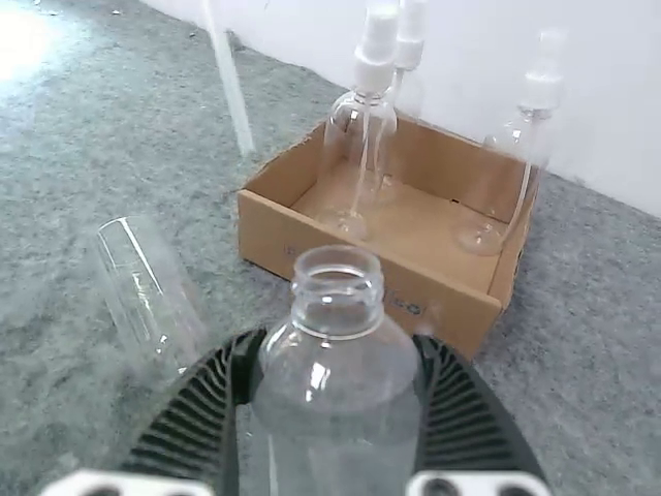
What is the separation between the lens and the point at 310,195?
35.2 cm

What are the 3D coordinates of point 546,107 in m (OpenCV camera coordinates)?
(0.119, -0.081, 0.270)

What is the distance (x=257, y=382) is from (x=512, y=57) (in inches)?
15.90

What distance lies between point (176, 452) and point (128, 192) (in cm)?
27.9

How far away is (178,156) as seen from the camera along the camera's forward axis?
0.366m

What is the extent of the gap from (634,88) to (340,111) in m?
0.265

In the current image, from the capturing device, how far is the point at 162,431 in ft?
0.286

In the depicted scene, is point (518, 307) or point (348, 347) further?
point (518, 307)

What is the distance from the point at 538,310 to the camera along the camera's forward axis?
0.304 metres

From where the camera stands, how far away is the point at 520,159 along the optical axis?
0.297 m

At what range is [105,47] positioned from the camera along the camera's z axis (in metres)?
0.491

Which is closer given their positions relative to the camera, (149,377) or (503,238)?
(149,377)

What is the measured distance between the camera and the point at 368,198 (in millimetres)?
344

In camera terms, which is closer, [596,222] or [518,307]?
[518,307]

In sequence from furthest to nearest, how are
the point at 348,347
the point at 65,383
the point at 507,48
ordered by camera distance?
the point at 507,48 > the point at 65,383 > the point at 348,347

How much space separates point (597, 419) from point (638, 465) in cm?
2.7

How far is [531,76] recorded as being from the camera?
0.873 ft

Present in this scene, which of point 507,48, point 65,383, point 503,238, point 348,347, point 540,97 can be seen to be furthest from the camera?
point 507,48

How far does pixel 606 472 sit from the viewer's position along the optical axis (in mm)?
229

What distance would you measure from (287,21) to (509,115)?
260mm

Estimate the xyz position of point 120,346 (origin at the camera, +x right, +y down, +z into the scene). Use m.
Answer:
(-0.112, 0.050, 0.238)

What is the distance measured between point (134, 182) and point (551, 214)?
0.327 m

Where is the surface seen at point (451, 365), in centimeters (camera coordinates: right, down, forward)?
(2.6, 2.7, 11.0)
